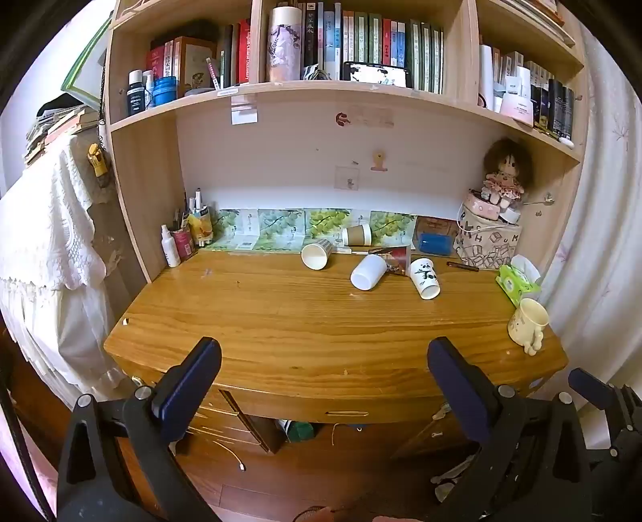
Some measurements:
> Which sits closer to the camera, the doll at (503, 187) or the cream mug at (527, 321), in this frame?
cream mug
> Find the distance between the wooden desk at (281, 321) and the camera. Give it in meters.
0.496
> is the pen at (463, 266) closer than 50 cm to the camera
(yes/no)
no
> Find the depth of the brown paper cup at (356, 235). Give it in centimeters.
72.1
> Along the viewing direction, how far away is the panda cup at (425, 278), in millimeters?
541
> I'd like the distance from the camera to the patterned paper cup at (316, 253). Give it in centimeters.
63.7
